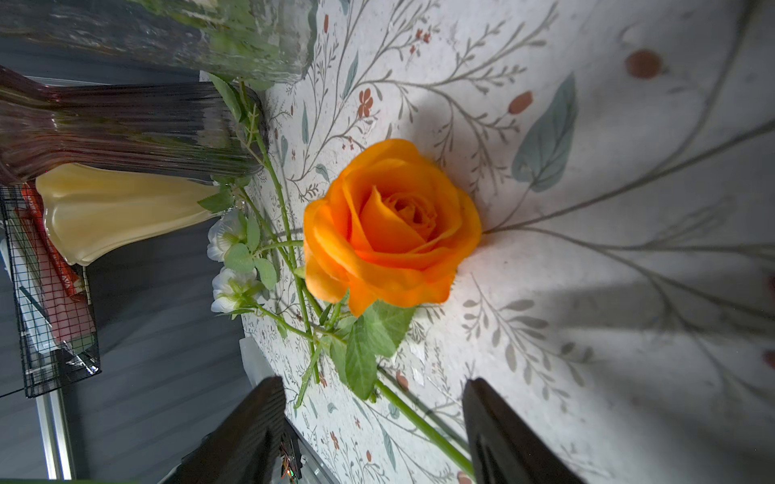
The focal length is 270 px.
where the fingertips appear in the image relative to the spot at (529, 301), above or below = below
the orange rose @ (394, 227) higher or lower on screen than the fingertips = higher
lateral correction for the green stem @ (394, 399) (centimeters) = right: 1.1
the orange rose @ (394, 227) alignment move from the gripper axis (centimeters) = right: 0.6; up: 4.7
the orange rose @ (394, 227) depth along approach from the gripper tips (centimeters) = 2.7
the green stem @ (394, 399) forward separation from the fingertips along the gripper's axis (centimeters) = 5.3
